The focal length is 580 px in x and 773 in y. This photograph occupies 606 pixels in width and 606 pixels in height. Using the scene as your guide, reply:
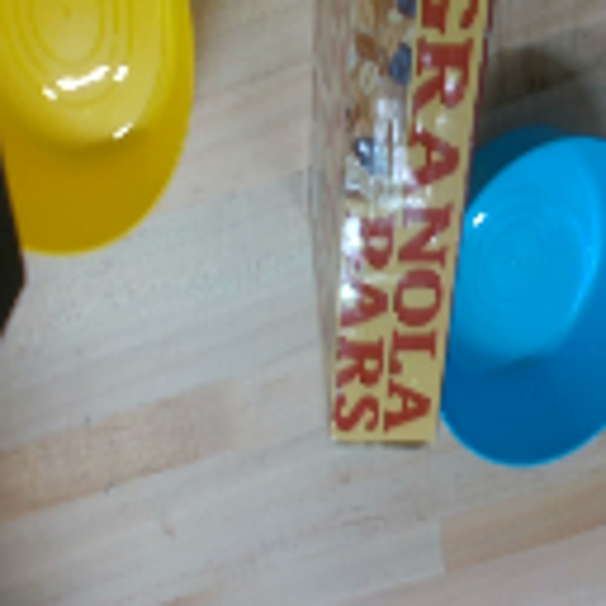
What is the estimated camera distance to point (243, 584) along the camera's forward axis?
1.198 feet

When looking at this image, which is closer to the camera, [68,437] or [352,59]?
[352,59]

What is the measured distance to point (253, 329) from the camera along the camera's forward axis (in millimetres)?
304

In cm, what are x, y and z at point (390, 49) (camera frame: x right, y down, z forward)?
(2.1, -4.6, 14.4)

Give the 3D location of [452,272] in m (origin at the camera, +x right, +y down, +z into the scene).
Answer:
(0.041, -0.006, 0.164)

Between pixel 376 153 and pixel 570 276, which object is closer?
pixel 376 153

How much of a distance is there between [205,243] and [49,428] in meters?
0.117

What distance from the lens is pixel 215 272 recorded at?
29.1 cm

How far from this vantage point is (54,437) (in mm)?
316

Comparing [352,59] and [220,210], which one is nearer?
[352,59]

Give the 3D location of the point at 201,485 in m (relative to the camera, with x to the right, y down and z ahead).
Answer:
(-0.059, 0.079, 0.336)

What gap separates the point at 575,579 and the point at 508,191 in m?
0.218

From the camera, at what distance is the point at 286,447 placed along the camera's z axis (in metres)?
0.332

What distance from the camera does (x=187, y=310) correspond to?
29.7cm

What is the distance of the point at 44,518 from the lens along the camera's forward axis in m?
0.334

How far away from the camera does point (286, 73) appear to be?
0.853ft

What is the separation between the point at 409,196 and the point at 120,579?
0.929 ft

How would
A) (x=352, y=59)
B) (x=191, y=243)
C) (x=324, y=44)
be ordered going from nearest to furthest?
1. (x=352, y=59)
2. (x=324, y=44)
3. (x=191, y=243)

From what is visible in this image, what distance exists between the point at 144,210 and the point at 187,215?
46 millimetres

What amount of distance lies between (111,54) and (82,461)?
0.547 ft

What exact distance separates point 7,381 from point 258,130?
0.531 feet

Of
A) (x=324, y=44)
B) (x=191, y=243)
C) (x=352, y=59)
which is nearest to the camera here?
(x=352, y=59)

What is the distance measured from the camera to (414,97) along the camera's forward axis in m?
0.147
